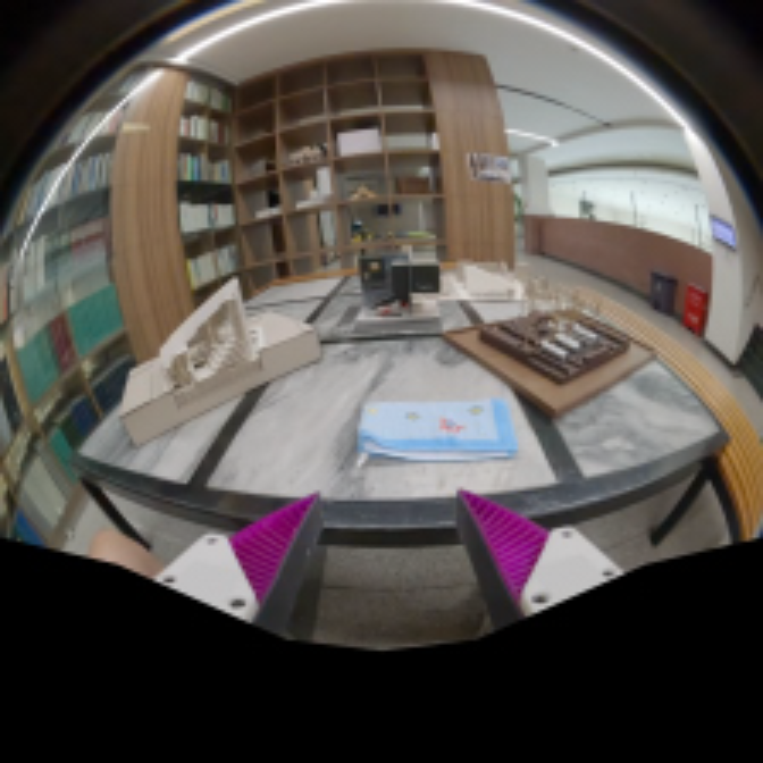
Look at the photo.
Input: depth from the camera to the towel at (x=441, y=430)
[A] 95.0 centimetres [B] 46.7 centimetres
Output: B
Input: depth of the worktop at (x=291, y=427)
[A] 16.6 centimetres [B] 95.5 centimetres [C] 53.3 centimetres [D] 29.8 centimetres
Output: C
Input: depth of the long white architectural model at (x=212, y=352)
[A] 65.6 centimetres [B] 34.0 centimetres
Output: A
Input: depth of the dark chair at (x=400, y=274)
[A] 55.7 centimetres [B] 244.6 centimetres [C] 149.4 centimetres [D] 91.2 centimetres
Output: D
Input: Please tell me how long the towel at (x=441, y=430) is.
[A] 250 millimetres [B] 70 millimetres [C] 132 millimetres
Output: A
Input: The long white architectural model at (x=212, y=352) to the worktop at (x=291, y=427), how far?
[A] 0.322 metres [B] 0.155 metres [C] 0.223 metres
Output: A
